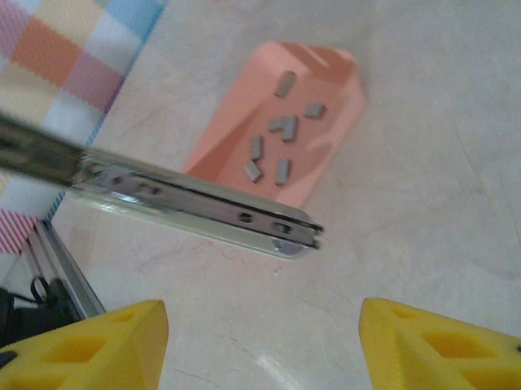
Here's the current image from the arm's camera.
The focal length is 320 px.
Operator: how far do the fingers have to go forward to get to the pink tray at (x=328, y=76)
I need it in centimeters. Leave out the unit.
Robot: 25.5
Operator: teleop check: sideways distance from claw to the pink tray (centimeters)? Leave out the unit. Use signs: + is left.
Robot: -6.5
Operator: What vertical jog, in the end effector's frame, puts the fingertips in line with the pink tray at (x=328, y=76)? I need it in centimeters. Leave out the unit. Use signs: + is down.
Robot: -4.1
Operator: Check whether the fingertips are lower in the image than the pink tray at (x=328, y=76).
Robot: yes
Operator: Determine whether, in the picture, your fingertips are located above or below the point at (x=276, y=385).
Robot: above
